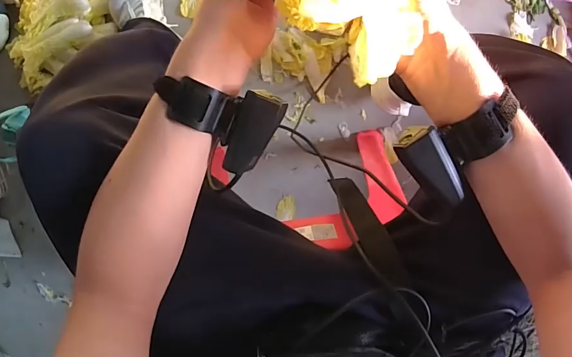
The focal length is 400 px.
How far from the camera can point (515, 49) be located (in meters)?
0.391

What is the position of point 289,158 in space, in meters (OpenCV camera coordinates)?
(0.009, -0.047, 0.933)

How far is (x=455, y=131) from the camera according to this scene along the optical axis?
0.286 metres

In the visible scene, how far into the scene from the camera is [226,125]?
0.317 m

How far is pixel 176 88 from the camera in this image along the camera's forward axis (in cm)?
29.7

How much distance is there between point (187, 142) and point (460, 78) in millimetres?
216

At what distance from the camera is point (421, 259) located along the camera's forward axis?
0.405 metres

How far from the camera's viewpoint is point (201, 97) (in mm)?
297

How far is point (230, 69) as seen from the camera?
0.312 metres

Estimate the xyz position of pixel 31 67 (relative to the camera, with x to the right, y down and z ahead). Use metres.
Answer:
(-0.563, -0.219, 0.714)

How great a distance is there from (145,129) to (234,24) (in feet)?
0.370

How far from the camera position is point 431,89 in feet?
0.938

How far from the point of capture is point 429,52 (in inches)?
10.77

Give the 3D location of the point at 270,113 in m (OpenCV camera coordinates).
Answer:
(-0.013, -0.052, 0.313)
